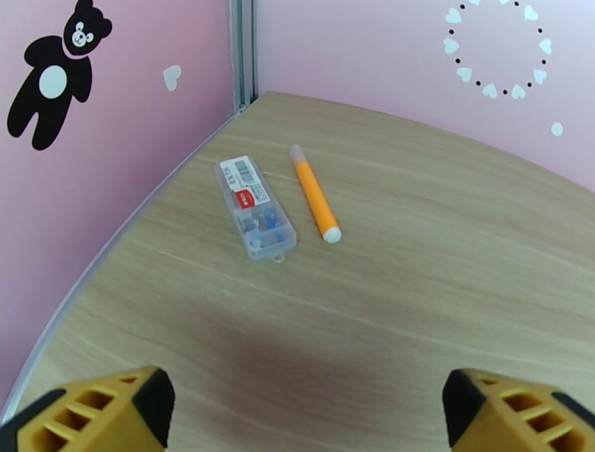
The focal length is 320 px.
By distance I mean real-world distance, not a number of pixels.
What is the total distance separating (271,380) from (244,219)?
129mm

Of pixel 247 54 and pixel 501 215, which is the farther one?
pixel 247 54

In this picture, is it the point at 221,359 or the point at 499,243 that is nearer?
the point at 221,359

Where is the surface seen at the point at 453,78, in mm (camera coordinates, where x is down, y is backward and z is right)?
(-207, -376, 217)

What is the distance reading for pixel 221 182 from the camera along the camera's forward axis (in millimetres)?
292

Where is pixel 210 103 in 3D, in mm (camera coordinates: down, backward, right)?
(-180, -437, -128)

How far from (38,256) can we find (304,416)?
267mm

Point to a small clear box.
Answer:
[254, 209]

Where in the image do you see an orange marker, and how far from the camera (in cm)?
[314,194], 29.5 cm

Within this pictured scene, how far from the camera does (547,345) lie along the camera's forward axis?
7.59 inches

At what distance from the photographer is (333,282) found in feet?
0.793

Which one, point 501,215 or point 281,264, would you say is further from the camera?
point 501,215

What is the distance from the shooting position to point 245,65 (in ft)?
1.491

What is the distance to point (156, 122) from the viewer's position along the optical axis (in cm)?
34.6

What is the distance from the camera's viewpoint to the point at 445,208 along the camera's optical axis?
30.5 cm

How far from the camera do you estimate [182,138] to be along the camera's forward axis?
1.316 ft

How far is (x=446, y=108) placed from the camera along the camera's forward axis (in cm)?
41.0

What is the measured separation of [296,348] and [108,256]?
18.3 cm

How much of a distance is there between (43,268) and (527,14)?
2.086 feet
